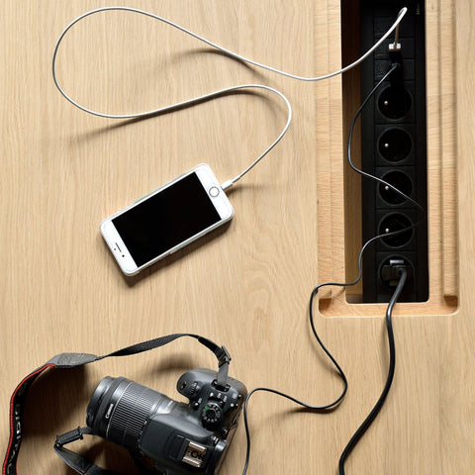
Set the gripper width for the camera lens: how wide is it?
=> around 7.9 cm
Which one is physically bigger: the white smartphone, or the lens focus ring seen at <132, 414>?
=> the white smartphone
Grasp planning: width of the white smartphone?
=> around 6.9 cm
